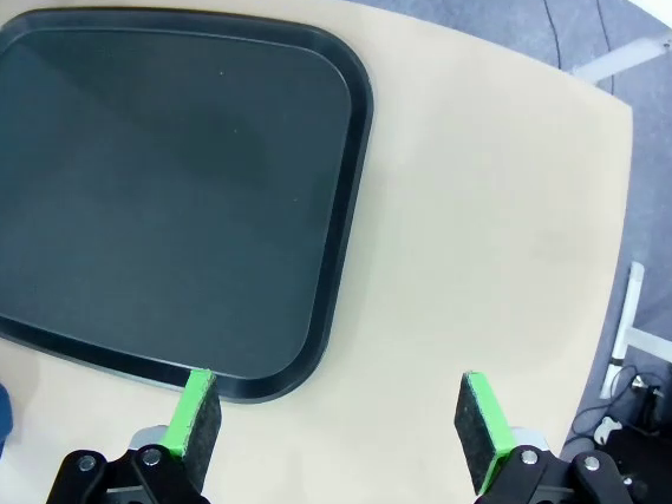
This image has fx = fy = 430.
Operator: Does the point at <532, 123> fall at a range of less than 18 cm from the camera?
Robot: No
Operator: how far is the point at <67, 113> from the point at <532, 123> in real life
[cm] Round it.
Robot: 37
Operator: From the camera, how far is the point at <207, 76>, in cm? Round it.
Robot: 28
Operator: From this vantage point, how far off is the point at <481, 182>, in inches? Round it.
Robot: 12
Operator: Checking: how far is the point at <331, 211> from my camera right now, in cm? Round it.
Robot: 29
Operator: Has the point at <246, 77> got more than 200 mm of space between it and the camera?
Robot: Yes
